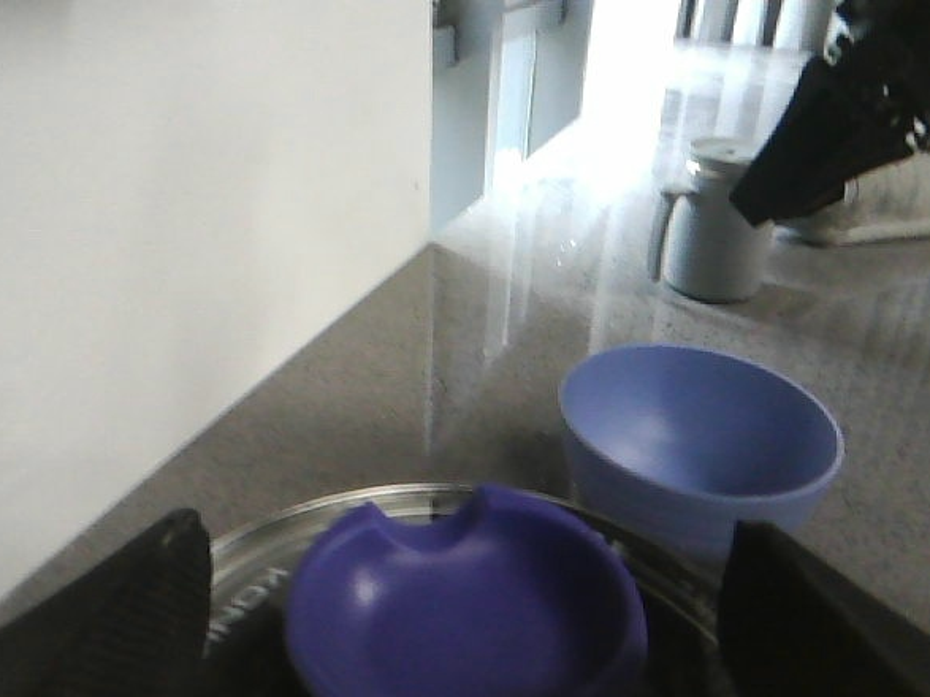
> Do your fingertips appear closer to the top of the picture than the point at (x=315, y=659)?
Yes.
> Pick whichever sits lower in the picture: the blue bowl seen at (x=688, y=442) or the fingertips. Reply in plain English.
In the picture, the fingertips appear lower than the blue bowl seen at (x=688, y=442).
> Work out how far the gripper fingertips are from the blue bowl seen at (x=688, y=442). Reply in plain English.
Something like 0.387 m.
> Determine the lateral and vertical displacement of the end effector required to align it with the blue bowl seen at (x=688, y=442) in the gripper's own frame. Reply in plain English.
Move 0.137 m to the right and 0.150 m down.
